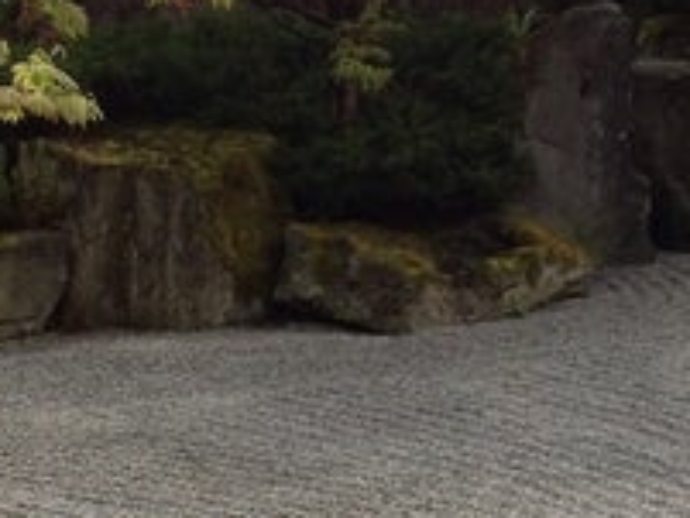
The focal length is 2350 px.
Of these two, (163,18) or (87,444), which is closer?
(87,444)

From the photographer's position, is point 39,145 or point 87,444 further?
point 39,145

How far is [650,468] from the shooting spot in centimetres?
1279

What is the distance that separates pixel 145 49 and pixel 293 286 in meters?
2.59

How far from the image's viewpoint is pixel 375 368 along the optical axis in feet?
52.9

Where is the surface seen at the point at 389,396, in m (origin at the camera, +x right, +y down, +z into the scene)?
(0.29, 0.88, 15.15)

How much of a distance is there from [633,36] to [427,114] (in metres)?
3.76

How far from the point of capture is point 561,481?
12.6m

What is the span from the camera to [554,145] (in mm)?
19751

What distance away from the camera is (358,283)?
17.8 meters

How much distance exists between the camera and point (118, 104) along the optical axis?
19.2 m

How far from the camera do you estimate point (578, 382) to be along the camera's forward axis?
1541 cm

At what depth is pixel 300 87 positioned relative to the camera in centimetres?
1918

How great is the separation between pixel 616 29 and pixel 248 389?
5981 mm

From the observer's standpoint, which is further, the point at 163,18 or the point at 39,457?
the point at 163,18

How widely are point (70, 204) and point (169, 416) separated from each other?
3.68 meters

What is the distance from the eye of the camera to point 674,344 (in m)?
16.7

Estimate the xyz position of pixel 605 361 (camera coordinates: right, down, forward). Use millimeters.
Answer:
(1793, 712, 16129)

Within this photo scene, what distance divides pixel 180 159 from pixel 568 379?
4.11 metres

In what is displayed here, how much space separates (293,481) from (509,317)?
5443mm

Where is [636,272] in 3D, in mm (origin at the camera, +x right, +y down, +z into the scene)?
(2471, 120, 19844)
